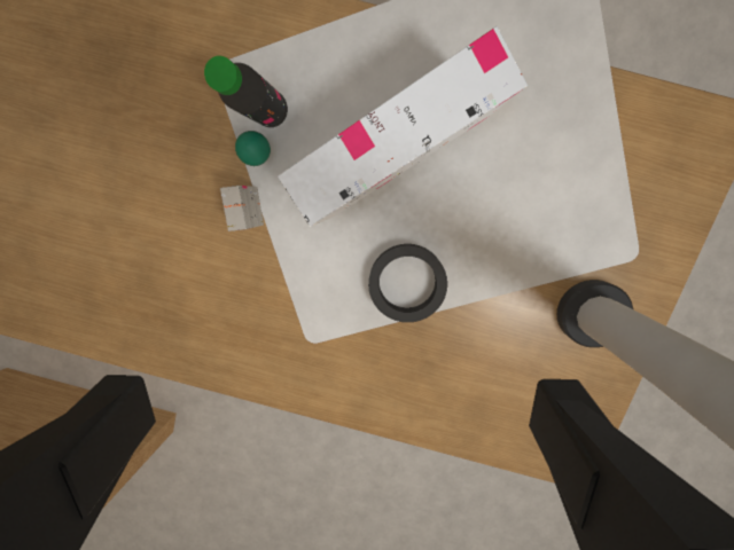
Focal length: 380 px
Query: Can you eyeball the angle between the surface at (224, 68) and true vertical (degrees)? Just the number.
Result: 90
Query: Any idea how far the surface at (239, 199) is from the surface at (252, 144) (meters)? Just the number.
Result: 0.07
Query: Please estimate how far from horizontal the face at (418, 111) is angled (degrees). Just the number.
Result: 0
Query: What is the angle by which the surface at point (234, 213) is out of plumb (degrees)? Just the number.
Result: 90
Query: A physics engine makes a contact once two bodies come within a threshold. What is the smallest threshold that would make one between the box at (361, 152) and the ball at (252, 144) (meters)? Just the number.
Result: 0.06
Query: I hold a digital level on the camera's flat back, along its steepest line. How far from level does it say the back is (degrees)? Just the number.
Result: 13
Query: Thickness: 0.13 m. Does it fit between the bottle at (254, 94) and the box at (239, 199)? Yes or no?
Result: No
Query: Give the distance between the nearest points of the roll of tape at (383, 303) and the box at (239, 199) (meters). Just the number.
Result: 0.16
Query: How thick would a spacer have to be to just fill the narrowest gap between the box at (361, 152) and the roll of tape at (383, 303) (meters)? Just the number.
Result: 0.07
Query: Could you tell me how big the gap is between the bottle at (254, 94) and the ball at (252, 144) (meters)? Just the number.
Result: 0.01
